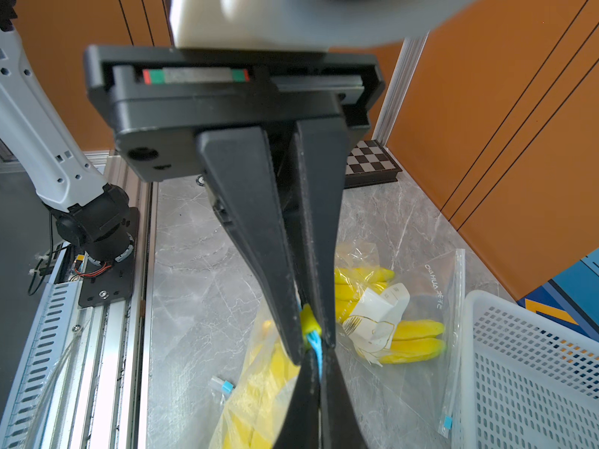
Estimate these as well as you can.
<question>The paper label — how wide is it in reality in meters? Round it. Digits only.</question>
<answer>0.06</answer>
